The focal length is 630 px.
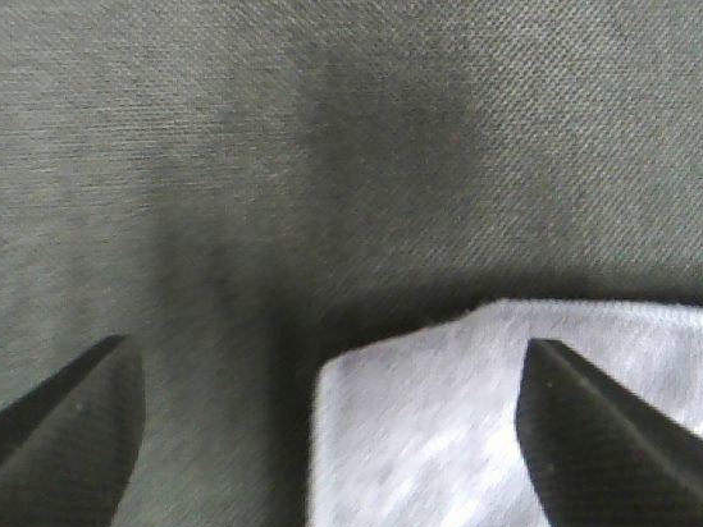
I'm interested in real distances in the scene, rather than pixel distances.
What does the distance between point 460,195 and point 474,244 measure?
0.015 meters

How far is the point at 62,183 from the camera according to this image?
0.172 meters

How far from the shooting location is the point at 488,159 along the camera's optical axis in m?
0.184

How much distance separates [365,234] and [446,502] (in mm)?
80

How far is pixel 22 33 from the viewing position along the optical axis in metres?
0.169

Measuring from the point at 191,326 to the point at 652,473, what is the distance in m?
0.127

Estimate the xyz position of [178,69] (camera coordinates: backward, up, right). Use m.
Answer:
(-0.173, 0.054, -0.049)

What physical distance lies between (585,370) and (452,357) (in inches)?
3.18

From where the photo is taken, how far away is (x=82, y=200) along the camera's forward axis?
0.173 metres

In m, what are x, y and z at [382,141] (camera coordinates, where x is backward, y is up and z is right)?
(-0.180, 0.035, 0.009)

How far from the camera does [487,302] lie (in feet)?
0.612

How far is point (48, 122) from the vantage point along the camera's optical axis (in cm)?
17.1

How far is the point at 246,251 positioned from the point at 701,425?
5.50 inches

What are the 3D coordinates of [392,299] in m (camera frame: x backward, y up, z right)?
(-0.184, -0.010, 0.012)

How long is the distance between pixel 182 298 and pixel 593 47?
0.459 feet

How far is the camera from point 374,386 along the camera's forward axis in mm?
184

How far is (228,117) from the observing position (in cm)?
17.6

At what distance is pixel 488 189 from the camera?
0.606 feet
